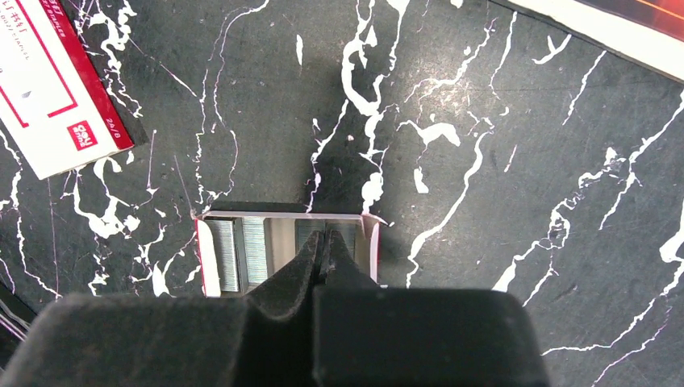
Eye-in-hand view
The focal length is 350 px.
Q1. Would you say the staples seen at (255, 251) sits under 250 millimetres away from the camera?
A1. yes

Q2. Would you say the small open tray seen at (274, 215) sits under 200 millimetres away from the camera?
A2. yes

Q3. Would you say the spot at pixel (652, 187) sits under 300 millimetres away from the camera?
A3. yes

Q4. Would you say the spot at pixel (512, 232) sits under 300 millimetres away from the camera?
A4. yes

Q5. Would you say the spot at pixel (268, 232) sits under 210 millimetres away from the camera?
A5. yes

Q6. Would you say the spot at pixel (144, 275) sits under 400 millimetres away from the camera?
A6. yes

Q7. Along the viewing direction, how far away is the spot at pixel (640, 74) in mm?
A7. about 125 millimetres

